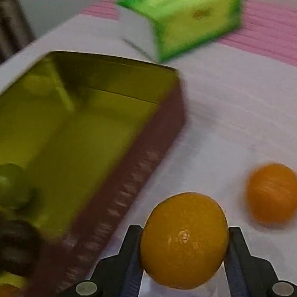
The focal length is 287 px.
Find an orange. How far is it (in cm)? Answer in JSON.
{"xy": [184, 240], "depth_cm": 10.2}
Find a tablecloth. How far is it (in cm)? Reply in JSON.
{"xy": [274, 133], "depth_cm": 23.7}
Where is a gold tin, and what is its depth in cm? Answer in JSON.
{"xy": [107, 98], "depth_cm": 28.7}
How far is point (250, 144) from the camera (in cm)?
23.3
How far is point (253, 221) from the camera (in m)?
0.19
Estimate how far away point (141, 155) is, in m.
0.20
